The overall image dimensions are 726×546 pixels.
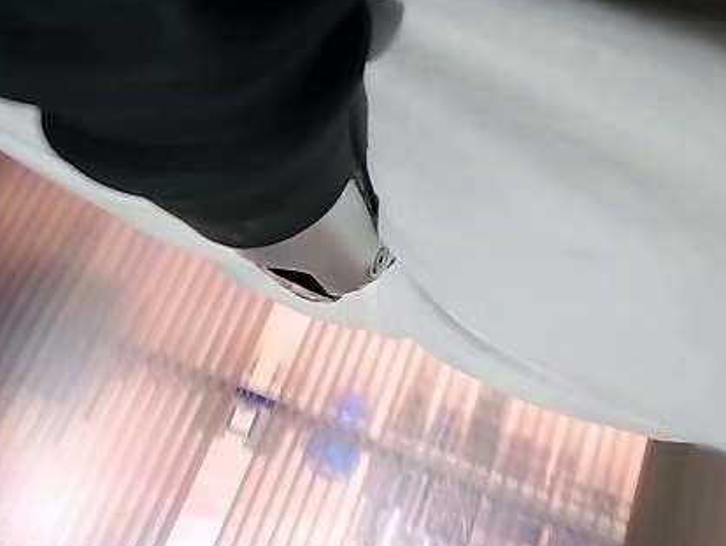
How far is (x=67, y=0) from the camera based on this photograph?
68mm

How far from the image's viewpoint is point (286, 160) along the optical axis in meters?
0.093

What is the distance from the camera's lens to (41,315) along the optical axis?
5.307 ft

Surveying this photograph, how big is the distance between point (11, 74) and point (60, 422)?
1735mm

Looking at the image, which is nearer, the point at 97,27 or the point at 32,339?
the point at 97,27

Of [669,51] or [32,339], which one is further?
[32,339]

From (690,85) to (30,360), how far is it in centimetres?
181.6

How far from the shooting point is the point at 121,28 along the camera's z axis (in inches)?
2.75

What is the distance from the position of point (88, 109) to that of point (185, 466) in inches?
64.76

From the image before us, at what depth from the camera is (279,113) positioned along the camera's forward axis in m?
0.086

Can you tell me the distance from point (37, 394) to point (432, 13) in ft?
5.858

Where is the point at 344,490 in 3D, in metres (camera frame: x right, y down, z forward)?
(-0.048, 0.601, 1.581)

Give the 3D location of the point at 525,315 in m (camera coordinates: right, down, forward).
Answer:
(0.045, 0.012, 0.150)

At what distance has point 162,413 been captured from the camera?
1590mm

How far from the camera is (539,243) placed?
12.1cm

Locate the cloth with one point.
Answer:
[661,220]

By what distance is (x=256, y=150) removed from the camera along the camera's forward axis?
0.090 metres
